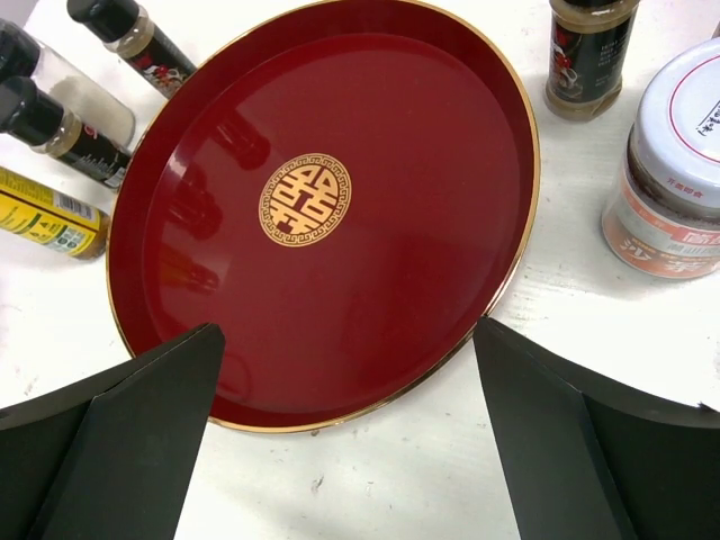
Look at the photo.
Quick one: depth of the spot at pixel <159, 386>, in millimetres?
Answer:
~103 mm
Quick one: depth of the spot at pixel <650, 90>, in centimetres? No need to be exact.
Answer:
~15 cm
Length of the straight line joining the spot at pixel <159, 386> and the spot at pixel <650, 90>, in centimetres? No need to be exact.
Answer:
~18 cm
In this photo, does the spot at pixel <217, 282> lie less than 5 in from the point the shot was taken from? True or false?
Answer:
false
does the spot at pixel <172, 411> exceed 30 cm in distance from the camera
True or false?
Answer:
false
